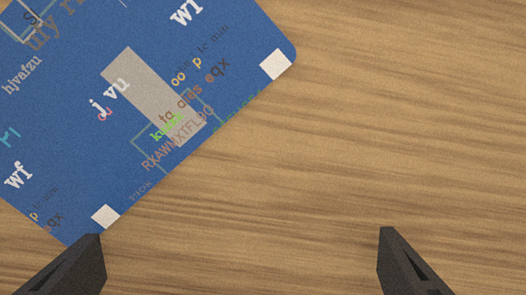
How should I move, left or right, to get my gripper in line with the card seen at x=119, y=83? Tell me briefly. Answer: The card seen at x=119, y=83? left.
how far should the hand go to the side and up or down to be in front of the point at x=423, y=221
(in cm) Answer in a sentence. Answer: Shift it 5.4 centimeters to the right and 0.5 centimeters up.
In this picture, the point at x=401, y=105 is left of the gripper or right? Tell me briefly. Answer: Right, as far as I can tell.
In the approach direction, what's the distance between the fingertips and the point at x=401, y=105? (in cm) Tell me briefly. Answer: Something like 0.6 centimeters.
